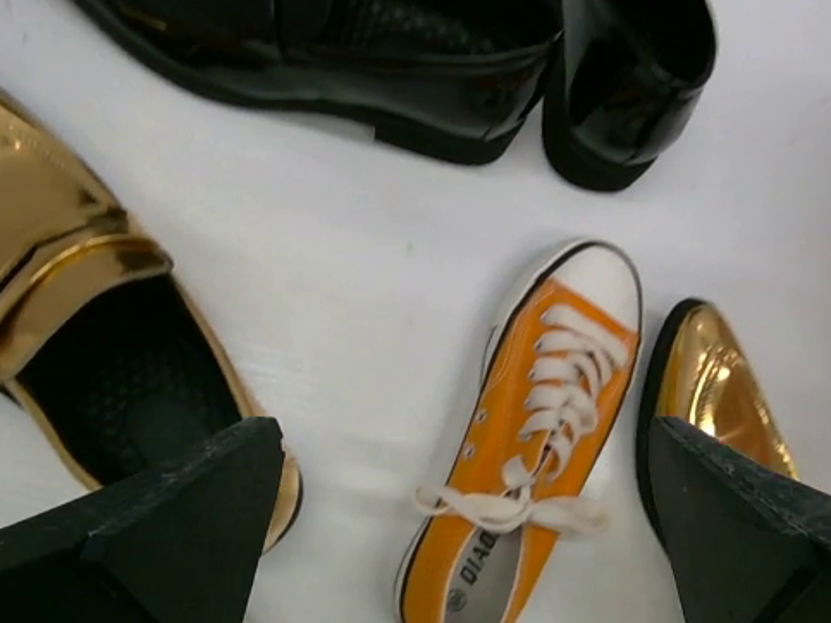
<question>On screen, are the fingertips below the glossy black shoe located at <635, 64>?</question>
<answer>yes</answer>
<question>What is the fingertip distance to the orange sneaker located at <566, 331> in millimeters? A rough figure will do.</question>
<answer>about 216 millimeters</answer>
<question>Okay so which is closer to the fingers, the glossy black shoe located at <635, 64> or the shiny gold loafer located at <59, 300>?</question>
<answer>the shiny gold loafer</answer>
